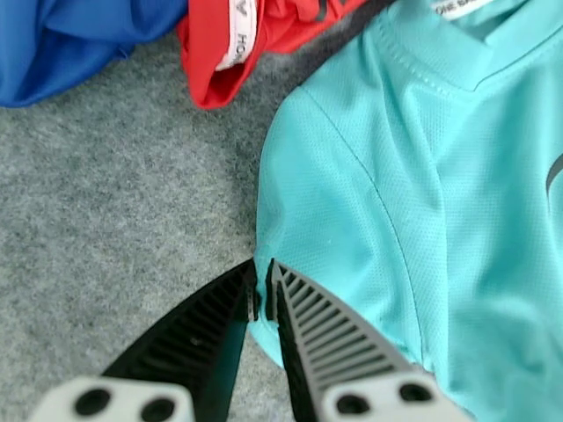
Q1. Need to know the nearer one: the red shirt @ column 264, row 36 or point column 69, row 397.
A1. point column 69, row 397

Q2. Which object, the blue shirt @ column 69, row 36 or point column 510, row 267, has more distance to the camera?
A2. point column 510, row 267

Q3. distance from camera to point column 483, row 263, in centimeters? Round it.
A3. around 19 cm

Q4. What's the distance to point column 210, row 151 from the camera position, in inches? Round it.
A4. around 7 in

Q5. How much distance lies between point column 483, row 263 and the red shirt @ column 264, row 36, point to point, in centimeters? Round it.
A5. around 14 cm

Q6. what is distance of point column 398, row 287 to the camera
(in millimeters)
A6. around 174 mm

